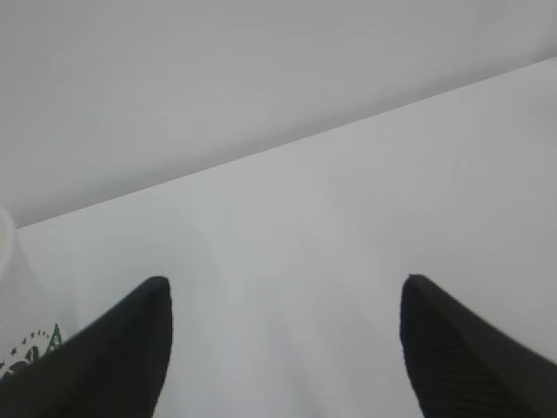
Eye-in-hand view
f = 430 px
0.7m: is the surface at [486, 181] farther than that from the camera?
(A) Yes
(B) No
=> B
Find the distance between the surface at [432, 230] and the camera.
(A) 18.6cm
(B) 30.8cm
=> B
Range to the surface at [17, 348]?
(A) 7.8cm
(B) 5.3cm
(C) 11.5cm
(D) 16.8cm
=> D
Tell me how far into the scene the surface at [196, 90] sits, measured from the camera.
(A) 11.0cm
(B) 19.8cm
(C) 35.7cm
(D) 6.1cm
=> C
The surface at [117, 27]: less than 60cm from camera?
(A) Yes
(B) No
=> A
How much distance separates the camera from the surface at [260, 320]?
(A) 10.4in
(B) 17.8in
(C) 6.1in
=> A
